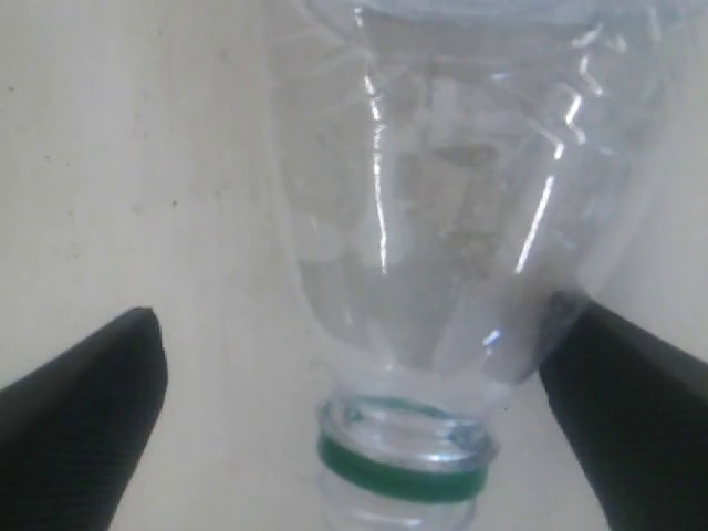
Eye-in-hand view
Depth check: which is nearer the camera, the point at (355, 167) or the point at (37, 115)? The point at (355, 167) is closer to the camera.
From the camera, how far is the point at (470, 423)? Around 12.7 centimeters.
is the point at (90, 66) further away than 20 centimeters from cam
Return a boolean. false
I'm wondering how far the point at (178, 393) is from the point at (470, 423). Somewhere around 8.0 centimeters.
